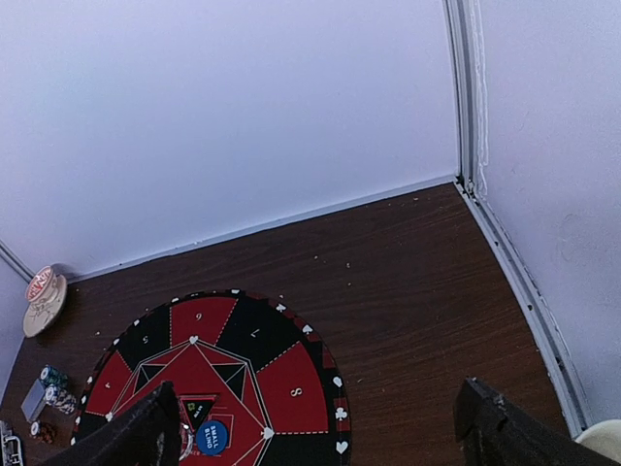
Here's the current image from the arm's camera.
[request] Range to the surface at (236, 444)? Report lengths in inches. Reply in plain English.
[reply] Looking through the camera, the surface at (236, 444) is about 13.6 in away.
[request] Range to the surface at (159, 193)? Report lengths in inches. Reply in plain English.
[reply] Looking through the camera, the surface at (159, 193) is about 23.0 in away.
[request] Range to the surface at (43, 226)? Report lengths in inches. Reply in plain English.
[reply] Looking through the camera, the surface at (43, 226) is about 24.2 in away.
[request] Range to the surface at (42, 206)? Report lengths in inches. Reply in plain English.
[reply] Looking through the camera, the surface at (42, 206) is about 22.7 in away.
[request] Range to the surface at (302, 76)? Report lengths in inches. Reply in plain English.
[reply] Looking through the camera, the surface at (302, 76) is about 18.1 in away.
